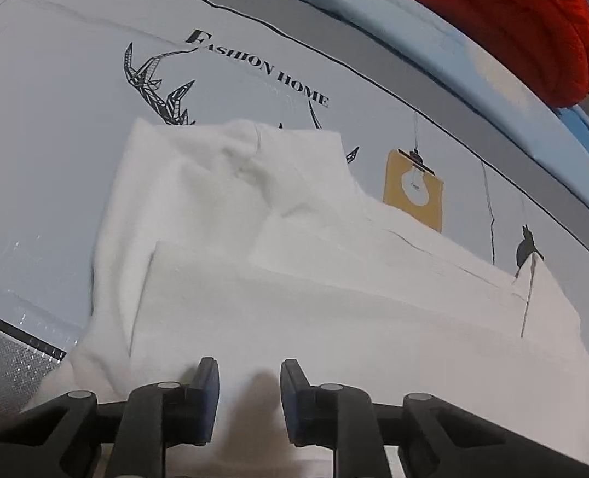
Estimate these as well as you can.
<question>camera to the printed pale-blue mat @ column 44, row 85 distance pls
(in centimeters)</question>
<answer>22 cm</answer>
<question>the small white garment @ column 317, row 277 further than 30 cm from cam
Return a boolean.</question>
<answer>false</answer>
<question>Report the depth difference of the point at column 449, row 186 with respect to the point at column 384, row 304. (in centimeters)</question>
<answer>10 cm</answer>
<question>Is the point at column 449, row 251 in excess of 40 cm from the lens? Return a boolean.</question>
<answer>false</answer>
<question>How far from the camera would you say the point at column 3, row 67 is? (in centimeters)</question>
<answer>21 cm</answer>
<question>What's the distance from my viewpoint to the point at column 426, row 220? (in centimeters)</question>
<answer>31 cm</answer>
<question>Give the 3D distance separating the printed pale-blue mat @ column 44, row 85 and the small white garment @ column 317, row 277. (in centimeters)</question>
<answer>22 cm</answer>
<question>What's the distance from my viewpoint to the point at column 175, row 281? (in centimeters)</question>
<answer>20 cm</answer>
